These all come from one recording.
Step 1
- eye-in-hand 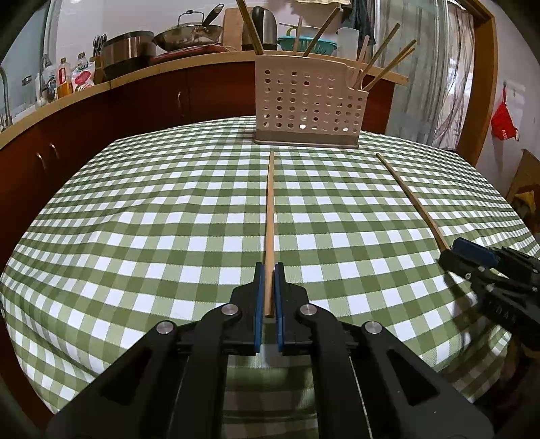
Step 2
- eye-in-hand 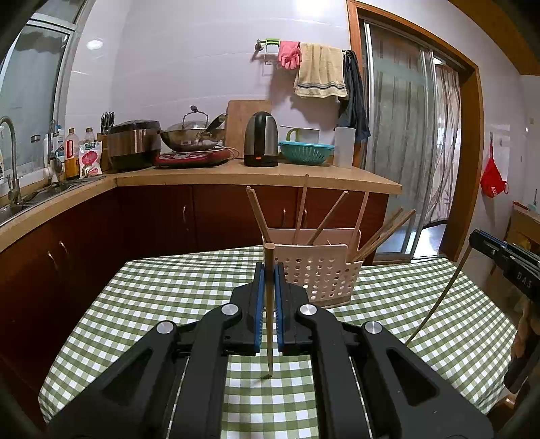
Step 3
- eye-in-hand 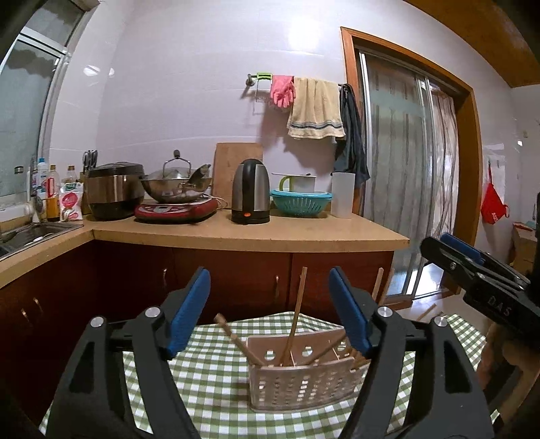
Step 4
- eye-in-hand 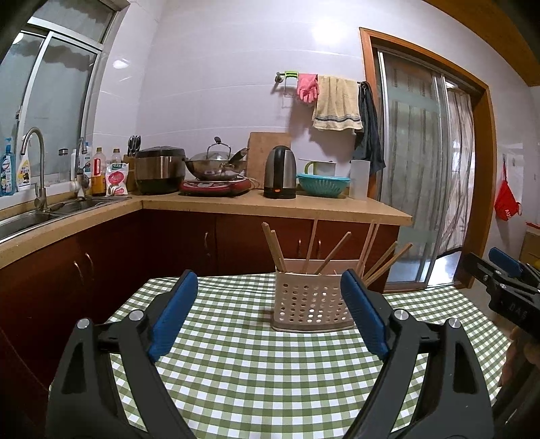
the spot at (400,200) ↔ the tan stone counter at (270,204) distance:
129.6 centimeters.
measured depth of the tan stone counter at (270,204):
77.1 centimeters.
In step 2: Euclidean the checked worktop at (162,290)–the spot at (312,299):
31.4 centimeters.
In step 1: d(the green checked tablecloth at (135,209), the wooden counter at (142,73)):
68.2 centimeters.
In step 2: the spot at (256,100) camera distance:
108.4 centimeters.
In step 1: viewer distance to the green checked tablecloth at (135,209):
18.5 centimeters.
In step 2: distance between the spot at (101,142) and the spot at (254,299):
118.3 centimeters.
